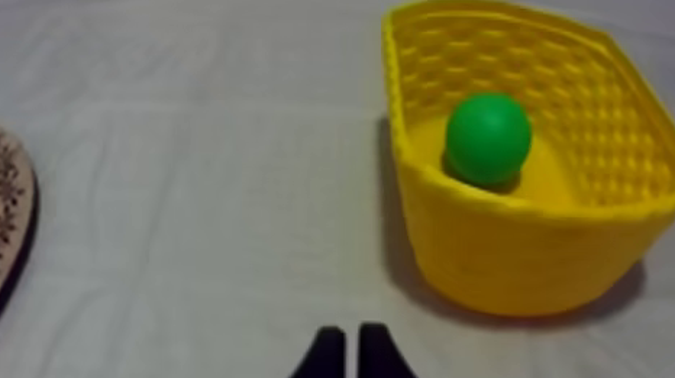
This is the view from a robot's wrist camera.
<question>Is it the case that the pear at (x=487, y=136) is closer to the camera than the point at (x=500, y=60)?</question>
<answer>Yes.</answer>
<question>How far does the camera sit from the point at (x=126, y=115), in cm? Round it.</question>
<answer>The camera is 43 centimeters from the point at (x=126, y=115).</answer>
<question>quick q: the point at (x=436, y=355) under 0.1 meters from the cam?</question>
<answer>No.</answer>
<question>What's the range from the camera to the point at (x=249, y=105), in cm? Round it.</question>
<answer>45 centimeters.</answer>
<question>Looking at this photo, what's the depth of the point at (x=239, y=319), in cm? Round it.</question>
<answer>Close to 30 centimeters.</answer>
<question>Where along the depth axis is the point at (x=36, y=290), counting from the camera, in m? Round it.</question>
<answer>Estimated at 0.31 meters.</answer>
